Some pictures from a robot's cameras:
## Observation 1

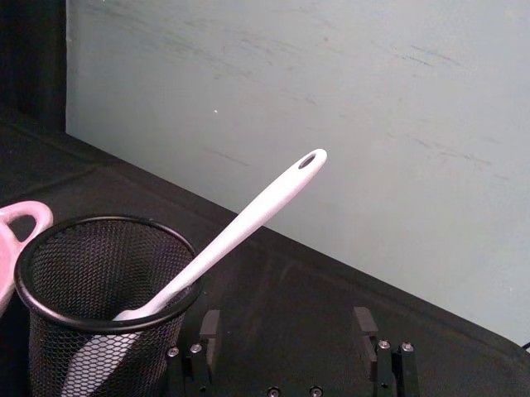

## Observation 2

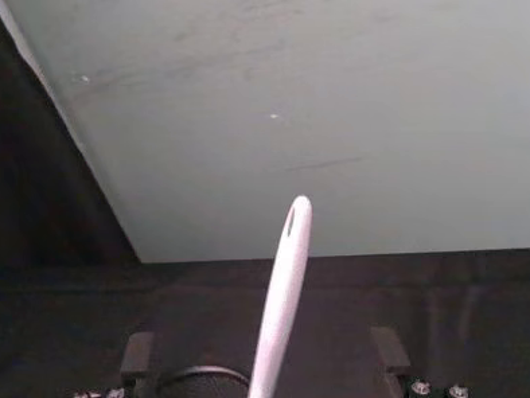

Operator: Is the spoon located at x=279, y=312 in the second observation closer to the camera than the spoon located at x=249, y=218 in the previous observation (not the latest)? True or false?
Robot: false
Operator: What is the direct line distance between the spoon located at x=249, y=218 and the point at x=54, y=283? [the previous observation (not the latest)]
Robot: 126mm
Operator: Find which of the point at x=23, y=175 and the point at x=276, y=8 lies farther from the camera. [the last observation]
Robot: the point at x=23, y=175
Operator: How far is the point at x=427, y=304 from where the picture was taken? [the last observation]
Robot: 393mm
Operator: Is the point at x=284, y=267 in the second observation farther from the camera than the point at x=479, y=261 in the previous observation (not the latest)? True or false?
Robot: false
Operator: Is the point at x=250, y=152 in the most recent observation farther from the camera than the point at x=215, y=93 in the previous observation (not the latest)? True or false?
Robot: true
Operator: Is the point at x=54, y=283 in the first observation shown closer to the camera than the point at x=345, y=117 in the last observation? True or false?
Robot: true
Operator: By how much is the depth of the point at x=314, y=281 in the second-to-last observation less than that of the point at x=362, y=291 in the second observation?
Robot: 62mm
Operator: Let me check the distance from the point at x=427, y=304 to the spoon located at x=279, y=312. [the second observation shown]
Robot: 232mm
